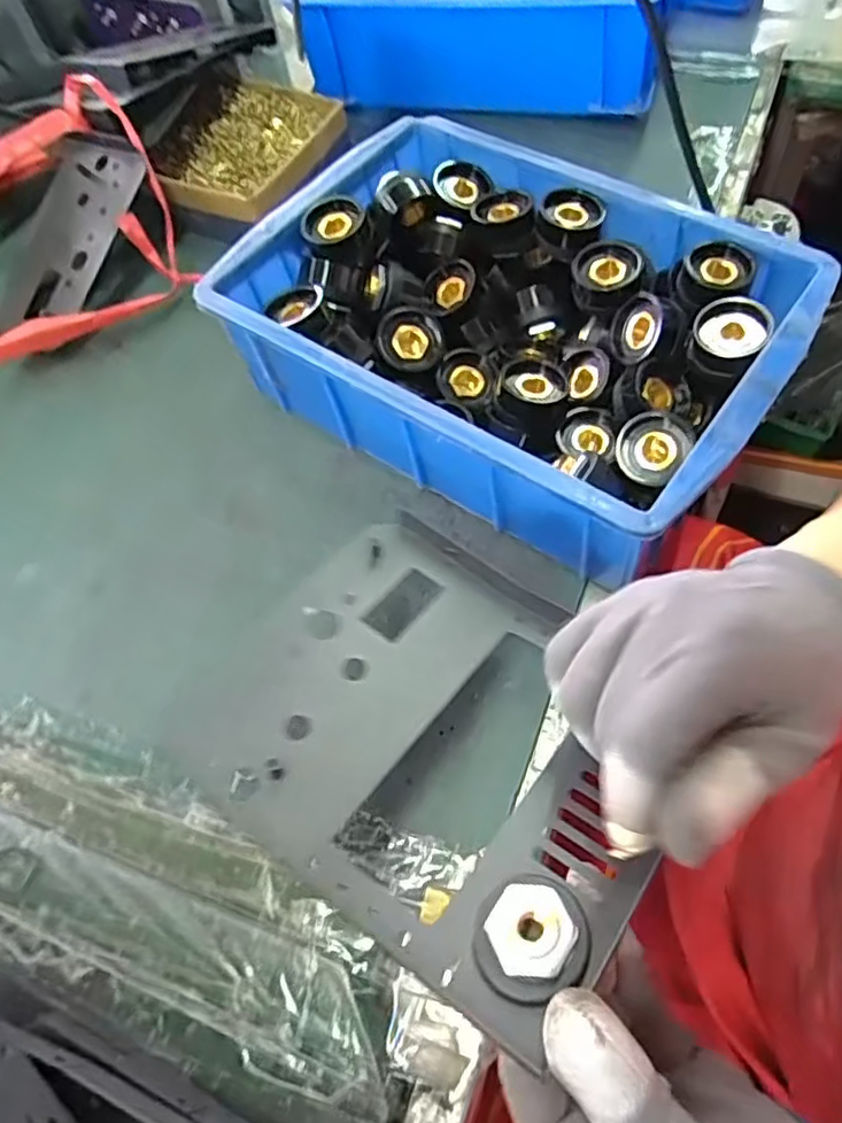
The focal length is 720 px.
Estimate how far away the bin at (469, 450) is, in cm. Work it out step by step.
Endpoints: (289, 198), (746, 447)
Physical size: about 29.8 cm
Apparent size = sqrt((746 - 289)^2 + (447 - 198)^2) = 520 px
Depth = focal length * physical size / apparent size = 720 * 29.8 / 520 = 41.3 cm
